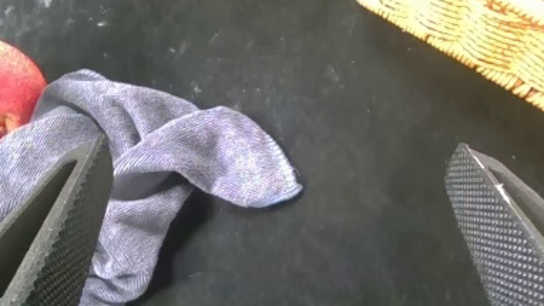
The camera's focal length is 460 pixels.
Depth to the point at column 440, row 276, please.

~23.9 centimeters

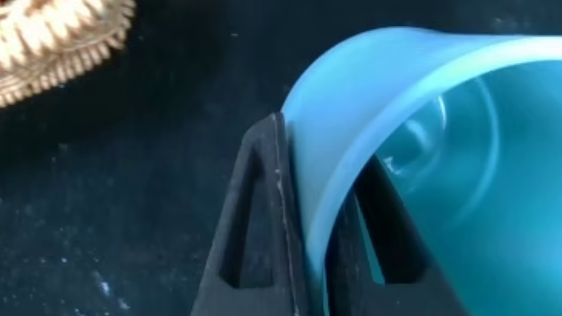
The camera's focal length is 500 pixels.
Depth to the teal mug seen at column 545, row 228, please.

~13.3 centimeters

